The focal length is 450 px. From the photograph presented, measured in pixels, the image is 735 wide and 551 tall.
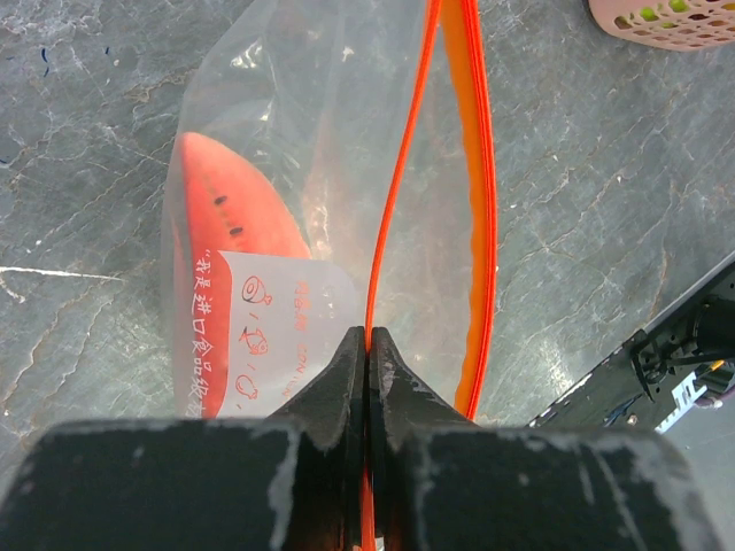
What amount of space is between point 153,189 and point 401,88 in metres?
0.184

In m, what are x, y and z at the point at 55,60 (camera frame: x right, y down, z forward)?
(-0.179, -0.120, 0.249)

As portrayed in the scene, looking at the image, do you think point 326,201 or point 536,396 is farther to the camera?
point 536,396

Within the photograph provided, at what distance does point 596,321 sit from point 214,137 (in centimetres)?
37.1

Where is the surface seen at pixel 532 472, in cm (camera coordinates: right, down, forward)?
(1.1, 1.4, 3.1)

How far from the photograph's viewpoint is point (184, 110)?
0.276 meters

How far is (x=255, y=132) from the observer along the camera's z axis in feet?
0.960

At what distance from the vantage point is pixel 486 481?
3.1 centimetres

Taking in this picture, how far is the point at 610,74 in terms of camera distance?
39.4 cm

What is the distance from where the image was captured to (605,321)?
43.3cm

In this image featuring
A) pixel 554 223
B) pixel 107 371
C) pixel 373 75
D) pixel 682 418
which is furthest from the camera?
pixel 682 418

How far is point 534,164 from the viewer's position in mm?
377

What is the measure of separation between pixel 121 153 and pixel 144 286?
82 millimetres

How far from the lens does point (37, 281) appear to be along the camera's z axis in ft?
0.851

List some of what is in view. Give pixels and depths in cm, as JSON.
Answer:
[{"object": "zip-top bag", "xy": [300, 127], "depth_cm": 30.3}]

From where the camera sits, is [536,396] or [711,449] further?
[711,449]

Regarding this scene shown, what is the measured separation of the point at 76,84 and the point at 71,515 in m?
0.298

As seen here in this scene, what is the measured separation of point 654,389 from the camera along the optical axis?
46.1cm
